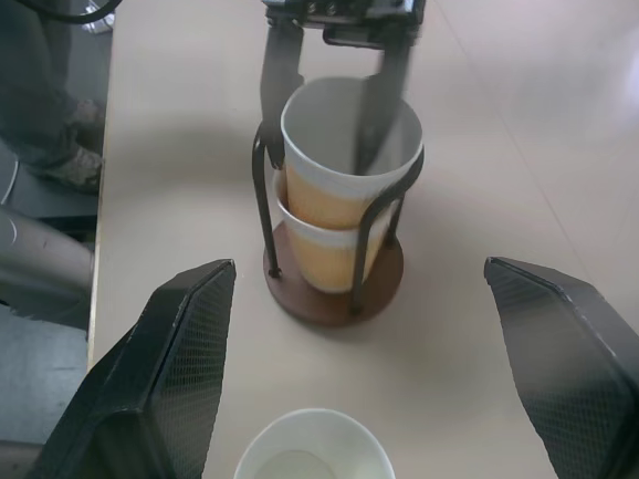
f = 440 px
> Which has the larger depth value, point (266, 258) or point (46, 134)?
point (46, 134)
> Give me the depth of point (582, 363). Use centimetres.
6.8
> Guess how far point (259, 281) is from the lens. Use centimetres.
32.1
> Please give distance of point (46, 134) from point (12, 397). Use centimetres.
58.2
